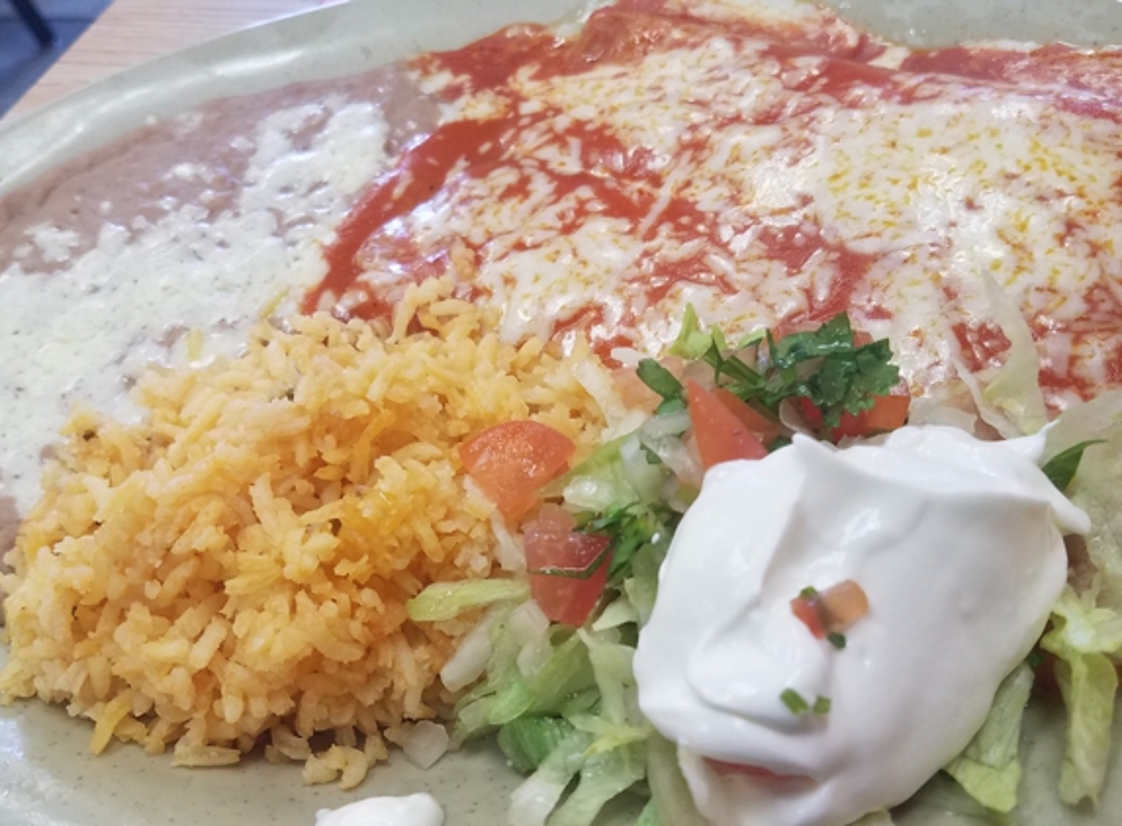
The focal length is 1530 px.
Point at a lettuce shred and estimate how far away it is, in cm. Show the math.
Location: (997, 746)
Endpoints: (981, 803), (1023, 664)
Size in the image = sqrt((1023 - 981)^2 + (803 - 664)^2) = 145 px
Actual size: about 2.1 cm
Distance from the camera = focal length * actual size / size in the image = 1530 * 2.1 / 145 = 22.2 cm
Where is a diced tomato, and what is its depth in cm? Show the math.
Location: (568, 558)
Endpoints: (551, 507), (578, 627)
Size in the image = sqrt((578 - 551)^2 + (627 - 507)^2) = 123 px
Actual size: about 1.9 cm
Distance from the camera = focal length * actual size / size in the image = 1530 * 1.9 / 123 = 23.6 cm
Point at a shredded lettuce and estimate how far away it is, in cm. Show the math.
Location: (1085, 689)
Endpoints: (1083, 596), (1085, 797)
Size in the image = sqrt((1085 - 1083)^2 + (797 - 596)^2) = 201 px
Actual size: about 2.9 cm
Distance from the camera = focal length * actual size / size in the image = 1530 * 2.9 / 201 = 22.1 cm
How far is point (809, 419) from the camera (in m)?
0.236
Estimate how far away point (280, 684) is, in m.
0.251
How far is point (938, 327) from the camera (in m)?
0.264
